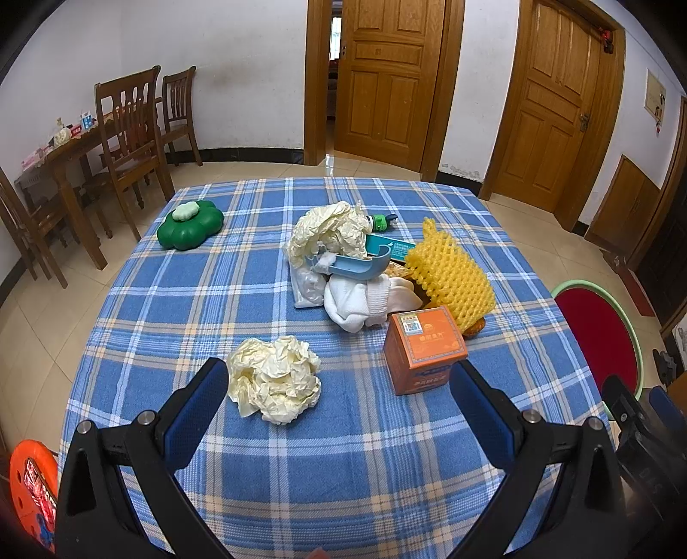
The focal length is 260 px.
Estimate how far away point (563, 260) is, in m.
1.289
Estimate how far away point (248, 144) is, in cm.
180.6
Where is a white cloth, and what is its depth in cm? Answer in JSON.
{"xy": [354, 303], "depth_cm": 19.7}
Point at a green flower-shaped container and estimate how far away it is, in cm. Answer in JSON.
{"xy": [182, 235], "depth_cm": 27.7}
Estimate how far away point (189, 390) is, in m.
0.076
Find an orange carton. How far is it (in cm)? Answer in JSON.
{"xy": [423, 342], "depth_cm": 16.3}
